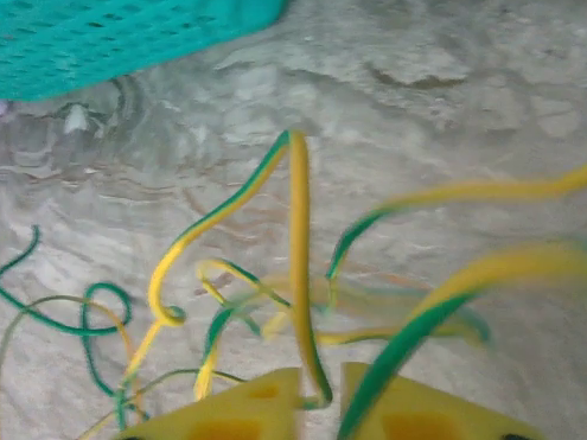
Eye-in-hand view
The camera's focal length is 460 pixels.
Find which of the spot at pixel (100, 104) and the spot at pixel (400, 255) lies farther from the camera. Answer: the spot at pixel (100, 104)
Give me the range from the camera to the spot at pixel (581, 114). Answer: roughly 5.4 inches
How far into the scene is the spot at pixel (58, 235), counting from the camera? Answer: roughly 10.9 inches
closer one? the spot at pixel (426, 408) / the spot at pixel (355, 43) Answer: the spot at pixel (426, 408)
Estimate the distance from the camera to the spot at pixel (298, 113). Answer: roughly 7.7 inches
Judging from the image, how far is the spot at pixel (355, 43) from the spot at pixel (581, 114)? Answer: roughly 3.5 inches
How much is the distance from the spot at pixel (298, 113) to the spot at pixel (58, 235)? Answer: roughly 6.7 inches
